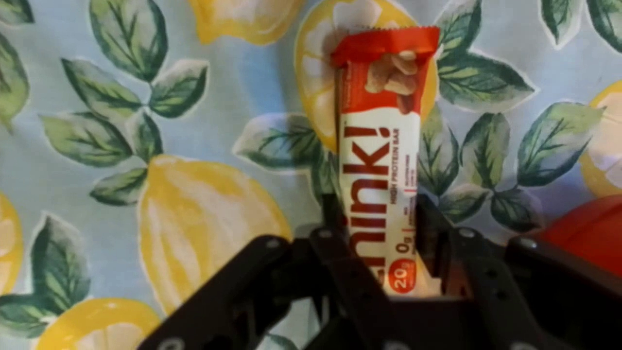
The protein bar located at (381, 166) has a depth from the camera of 15 cm.
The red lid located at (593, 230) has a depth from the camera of 13 cm.
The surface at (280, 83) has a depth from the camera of 17 cm.
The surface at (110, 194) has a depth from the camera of 17 cm.
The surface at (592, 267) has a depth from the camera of 11 cm.
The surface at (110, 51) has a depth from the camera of 16 cm.
